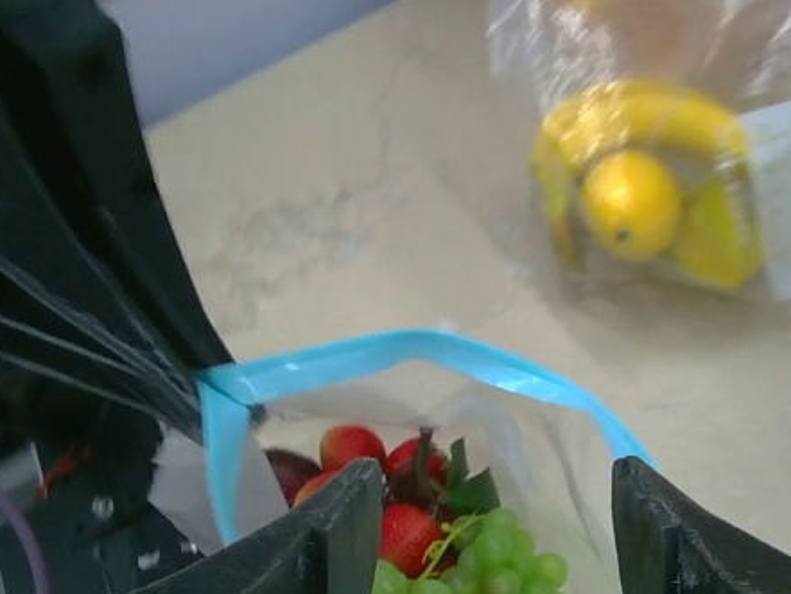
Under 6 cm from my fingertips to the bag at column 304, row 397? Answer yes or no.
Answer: no
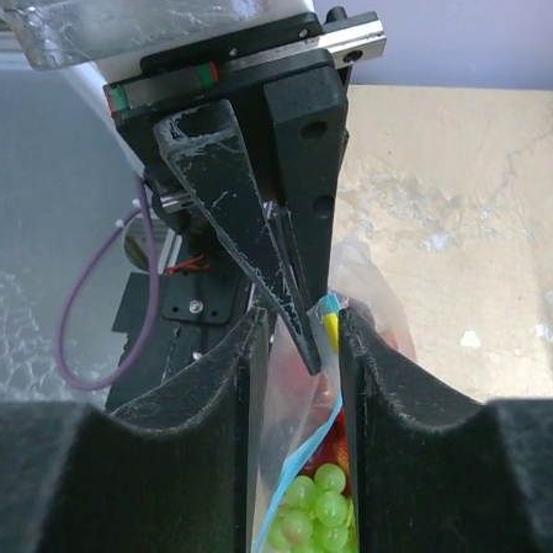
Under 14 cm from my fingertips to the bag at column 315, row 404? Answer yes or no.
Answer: yes
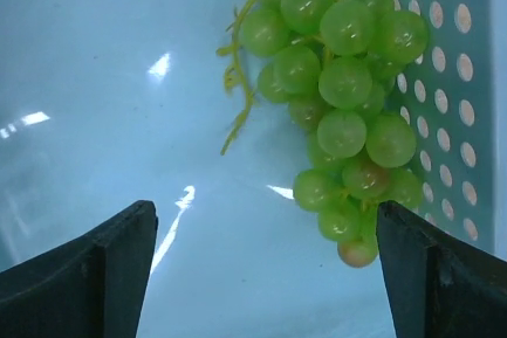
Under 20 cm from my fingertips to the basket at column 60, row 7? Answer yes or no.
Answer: yes
